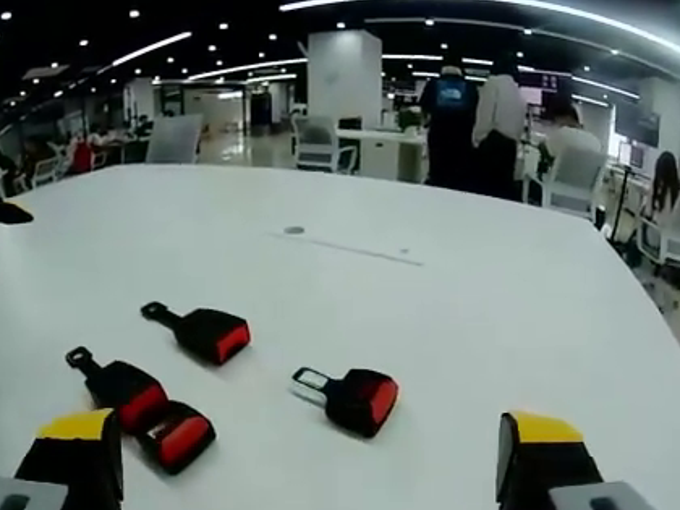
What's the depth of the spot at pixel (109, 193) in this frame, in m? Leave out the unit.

1.026

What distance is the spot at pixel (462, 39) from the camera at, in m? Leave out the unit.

5.174

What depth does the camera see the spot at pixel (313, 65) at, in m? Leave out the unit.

5.287

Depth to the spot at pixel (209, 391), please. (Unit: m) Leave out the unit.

0.274

